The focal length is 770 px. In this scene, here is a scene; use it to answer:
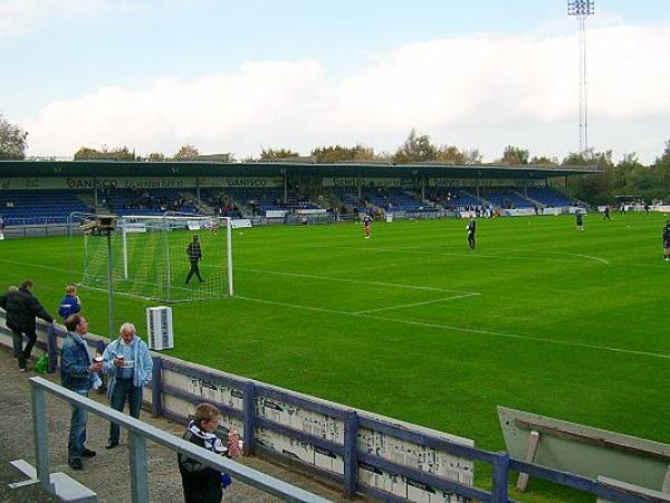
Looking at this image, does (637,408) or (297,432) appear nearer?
(297,432)

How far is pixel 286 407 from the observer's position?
9.64 metres

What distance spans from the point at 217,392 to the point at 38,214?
203 feet

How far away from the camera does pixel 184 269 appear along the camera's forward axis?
34.8 m

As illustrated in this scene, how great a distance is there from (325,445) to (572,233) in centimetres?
4784

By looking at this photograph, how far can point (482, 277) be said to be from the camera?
28594 millimetres

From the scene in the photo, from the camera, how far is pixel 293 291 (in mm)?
26266

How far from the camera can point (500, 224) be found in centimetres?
6831

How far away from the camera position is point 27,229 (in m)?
61.5

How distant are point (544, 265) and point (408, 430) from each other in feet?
84.4

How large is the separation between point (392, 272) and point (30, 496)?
26364 millimetres

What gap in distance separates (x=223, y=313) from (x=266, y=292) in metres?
4.20

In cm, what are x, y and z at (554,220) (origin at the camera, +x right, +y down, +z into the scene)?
(2141, -300, 7469)

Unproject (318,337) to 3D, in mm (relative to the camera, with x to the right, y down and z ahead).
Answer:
(-386, 2035, 18234)

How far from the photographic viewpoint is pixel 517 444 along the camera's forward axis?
29.5 feet

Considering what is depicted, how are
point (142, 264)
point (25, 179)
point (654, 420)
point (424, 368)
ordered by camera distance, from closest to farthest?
point (654, 420), point (424, 368), point (142, 264), point (25, 179)

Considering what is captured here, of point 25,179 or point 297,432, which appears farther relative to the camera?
point 25,179

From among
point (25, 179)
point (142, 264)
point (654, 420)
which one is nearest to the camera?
point (654, 420)

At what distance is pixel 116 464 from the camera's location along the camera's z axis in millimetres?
9680

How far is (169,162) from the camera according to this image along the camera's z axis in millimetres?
72500

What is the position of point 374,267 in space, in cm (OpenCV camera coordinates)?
(171, 70, 3303)

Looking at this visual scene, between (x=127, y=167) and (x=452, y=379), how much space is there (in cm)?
6256

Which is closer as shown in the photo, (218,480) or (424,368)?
(218,480)
